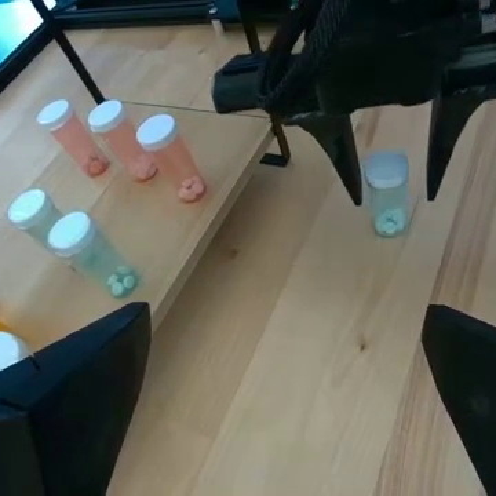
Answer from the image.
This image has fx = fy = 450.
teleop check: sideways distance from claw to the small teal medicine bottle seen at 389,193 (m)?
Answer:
0.077 m to the right, more or less.
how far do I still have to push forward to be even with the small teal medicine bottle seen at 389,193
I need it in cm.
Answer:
17.3 cm along the approach axis.
